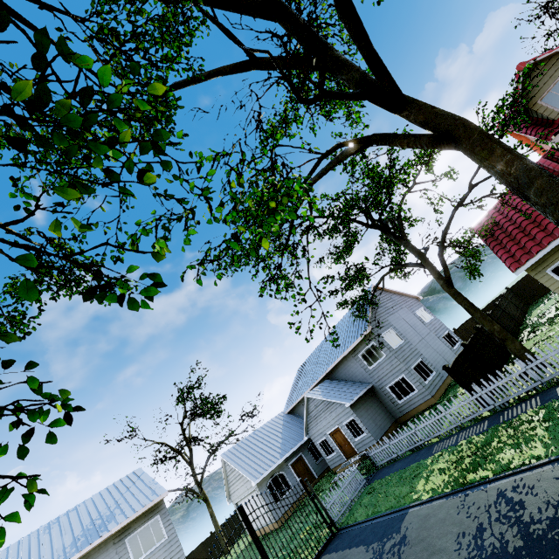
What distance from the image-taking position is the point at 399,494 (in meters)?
11.5

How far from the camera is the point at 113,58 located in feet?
20.4

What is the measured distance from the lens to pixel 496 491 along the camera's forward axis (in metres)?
7.54

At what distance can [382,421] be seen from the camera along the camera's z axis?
20375 mm

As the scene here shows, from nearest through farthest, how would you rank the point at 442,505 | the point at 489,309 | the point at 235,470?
the point at 442,505 < the point at 235,470 < the point at 489,309

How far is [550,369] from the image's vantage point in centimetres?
1075

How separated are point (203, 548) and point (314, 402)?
797 inches

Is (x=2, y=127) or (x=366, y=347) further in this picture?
(x=366, y=347)

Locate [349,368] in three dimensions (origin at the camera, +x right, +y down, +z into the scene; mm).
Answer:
(5845, 7370, 23234)

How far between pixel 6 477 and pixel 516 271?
18.2 metres

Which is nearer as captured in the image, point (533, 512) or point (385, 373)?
point (533, 512)

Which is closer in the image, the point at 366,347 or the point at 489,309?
the point at 366,347

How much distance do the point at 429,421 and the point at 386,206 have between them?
11.0 metres

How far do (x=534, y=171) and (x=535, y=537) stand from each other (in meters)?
8.19

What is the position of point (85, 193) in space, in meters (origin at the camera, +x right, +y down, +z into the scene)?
(-1.39, -0.62, 2.00)

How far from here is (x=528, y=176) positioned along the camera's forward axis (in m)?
7.23

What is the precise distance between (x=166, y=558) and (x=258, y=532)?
28.6 ft

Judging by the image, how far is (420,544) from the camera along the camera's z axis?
788cm

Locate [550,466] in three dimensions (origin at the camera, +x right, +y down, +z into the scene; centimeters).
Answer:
(671, 463, 691)

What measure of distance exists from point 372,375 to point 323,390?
4.11 meters

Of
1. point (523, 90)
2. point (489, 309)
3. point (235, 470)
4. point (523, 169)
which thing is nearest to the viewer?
point (523, 169)

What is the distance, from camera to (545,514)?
5844 mm

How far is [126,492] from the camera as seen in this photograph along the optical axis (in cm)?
1984
